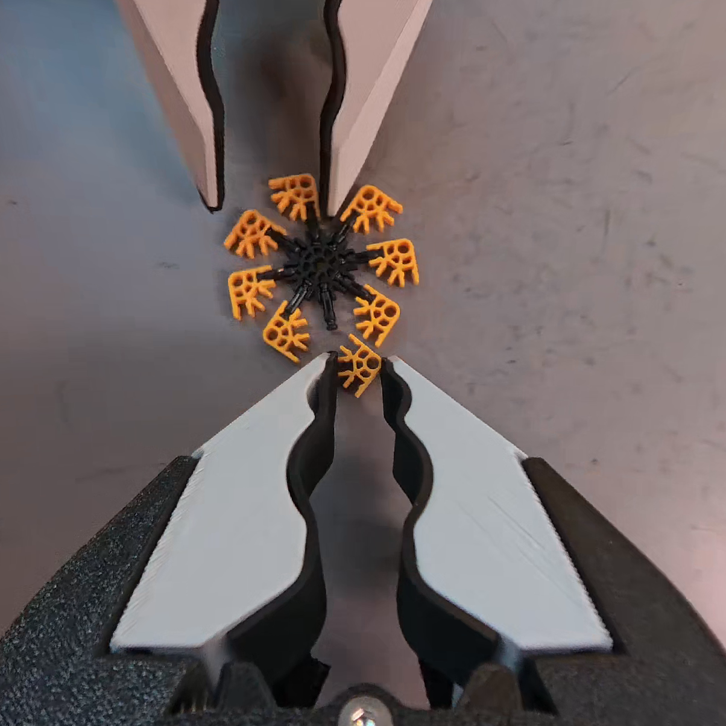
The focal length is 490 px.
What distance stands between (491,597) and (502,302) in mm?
108

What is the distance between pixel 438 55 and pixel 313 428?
0.446 ft

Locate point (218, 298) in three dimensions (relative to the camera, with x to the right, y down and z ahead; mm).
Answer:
(-47, -20, 161)

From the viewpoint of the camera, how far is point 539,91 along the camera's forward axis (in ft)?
0.547

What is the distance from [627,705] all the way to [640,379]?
0.388 feet

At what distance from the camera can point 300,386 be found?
0.117 m

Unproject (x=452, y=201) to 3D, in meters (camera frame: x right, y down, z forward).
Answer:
(0.029, -0.051, 0.163)

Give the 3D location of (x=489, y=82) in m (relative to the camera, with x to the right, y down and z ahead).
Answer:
(0.041, -0.089, 0.168)

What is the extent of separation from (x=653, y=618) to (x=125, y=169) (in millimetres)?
186

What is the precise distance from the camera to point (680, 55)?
16.6 centimetres

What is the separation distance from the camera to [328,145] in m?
0.139

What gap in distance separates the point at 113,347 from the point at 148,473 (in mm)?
43

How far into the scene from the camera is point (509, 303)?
0.157m

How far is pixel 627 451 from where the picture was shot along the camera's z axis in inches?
5.85

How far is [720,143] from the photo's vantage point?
6.36 inches

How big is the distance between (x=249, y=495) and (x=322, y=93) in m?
0.139

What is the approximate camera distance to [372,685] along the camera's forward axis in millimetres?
140

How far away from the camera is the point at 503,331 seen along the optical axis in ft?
0.511
